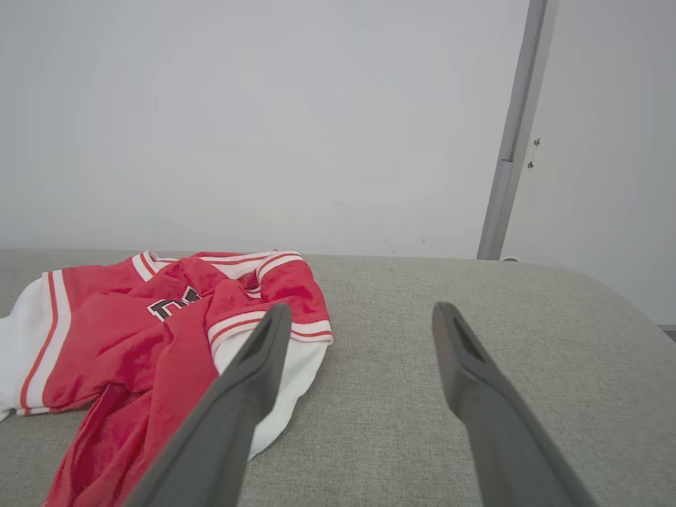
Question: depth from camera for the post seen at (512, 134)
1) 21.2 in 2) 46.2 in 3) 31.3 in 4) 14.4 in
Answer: 1

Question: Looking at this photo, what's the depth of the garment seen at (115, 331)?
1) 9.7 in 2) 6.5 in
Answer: 1

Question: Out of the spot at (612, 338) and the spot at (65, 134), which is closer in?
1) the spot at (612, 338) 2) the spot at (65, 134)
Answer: 1

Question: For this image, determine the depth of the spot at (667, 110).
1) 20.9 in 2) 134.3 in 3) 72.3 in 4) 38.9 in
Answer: 1

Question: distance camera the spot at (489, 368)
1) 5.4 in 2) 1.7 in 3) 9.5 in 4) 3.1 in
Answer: 4

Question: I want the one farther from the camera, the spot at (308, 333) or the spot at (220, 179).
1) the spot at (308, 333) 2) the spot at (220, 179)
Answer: 2

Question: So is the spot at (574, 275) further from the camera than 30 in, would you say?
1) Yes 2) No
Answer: 2

